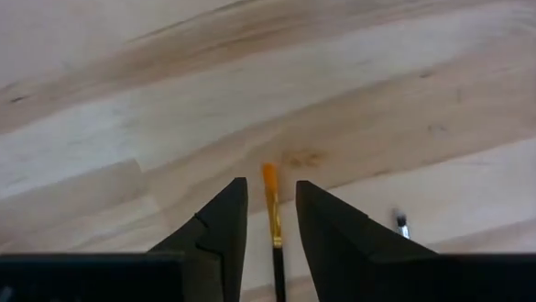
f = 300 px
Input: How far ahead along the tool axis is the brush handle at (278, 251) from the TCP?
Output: 2.0 cm
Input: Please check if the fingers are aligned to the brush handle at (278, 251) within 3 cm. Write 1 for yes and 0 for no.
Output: 0
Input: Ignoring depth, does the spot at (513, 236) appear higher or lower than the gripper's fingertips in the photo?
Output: lower
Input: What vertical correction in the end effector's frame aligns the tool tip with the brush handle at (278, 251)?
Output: down: 4.4 cm
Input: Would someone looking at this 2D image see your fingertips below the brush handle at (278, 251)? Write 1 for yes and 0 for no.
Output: 0
